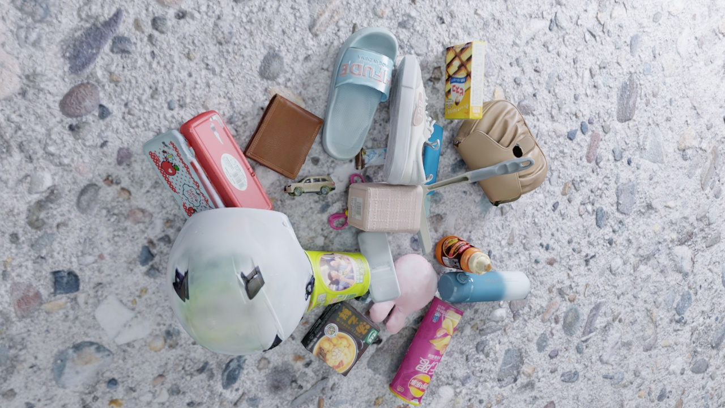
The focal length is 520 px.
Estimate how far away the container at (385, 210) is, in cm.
95.0
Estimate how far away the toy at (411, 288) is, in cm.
102.3
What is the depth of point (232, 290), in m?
0.73
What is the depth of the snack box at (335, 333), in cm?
99.6
